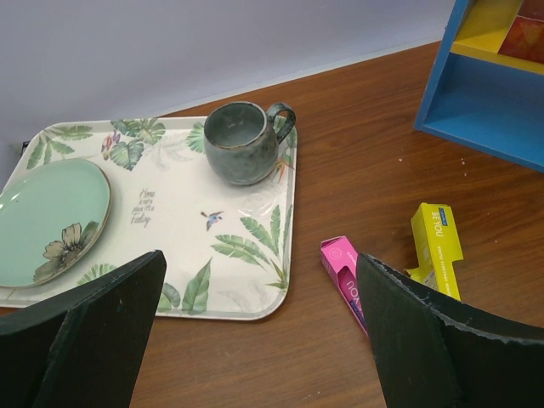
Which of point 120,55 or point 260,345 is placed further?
point 120,55

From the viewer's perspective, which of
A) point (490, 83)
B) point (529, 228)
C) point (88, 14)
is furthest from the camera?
point (490, 83)

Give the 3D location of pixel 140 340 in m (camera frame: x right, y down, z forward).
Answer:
(-0.051, 0.049, 0.122)

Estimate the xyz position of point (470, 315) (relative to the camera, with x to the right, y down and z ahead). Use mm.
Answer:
(47, 27, 80)

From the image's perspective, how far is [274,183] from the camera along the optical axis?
0.463 meters

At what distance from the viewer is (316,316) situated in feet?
1.223

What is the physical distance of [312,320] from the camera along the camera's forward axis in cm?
37.1

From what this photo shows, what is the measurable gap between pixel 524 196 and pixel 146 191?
50.6cm

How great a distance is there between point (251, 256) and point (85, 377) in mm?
328

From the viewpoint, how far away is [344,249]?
1.211ft

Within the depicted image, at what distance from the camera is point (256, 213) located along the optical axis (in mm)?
441

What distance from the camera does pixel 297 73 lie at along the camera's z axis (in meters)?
0.586

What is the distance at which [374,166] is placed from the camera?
1.523 ft

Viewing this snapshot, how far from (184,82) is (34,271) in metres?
0.363

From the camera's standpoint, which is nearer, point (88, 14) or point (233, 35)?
point (88, 14)

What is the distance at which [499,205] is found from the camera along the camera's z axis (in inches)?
16.25

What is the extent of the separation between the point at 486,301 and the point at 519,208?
5.26 inches

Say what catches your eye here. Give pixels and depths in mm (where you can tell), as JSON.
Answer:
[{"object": "green plate", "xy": [47, 217], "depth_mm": 467}, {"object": "grey mug", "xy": [242, 140]}, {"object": "floral tray", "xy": [170, 212], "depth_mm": 456}]
